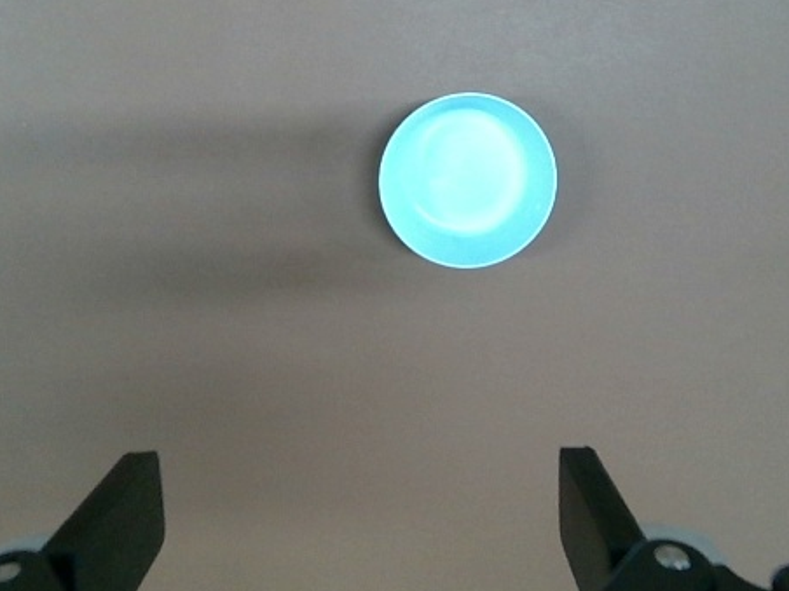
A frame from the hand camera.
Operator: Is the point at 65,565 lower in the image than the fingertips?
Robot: Yes.
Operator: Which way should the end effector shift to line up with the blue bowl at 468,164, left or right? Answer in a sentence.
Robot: With respect to the fingers, the blue bowl at 468,164 is located on the right.
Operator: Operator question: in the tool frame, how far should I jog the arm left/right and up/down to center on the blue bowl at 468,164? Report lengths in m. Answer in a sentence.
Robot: In the gripper's own frame, pointing the fingers straight at the blue bowl at 468,164 calls for a shift of 0.059 metres right and 0.058 metres up.
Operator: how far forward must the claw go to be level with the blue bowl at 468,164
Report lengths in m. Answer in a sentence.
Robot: Measured along the approach axis, the fingertips are short of the blue bowl at 468,164 by 0.336 metres.
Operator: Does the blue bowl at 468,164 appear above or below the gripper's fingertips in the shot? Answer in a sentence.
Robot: In the shot, the blue bowl at 468,164 is above the gripper's fingertips.
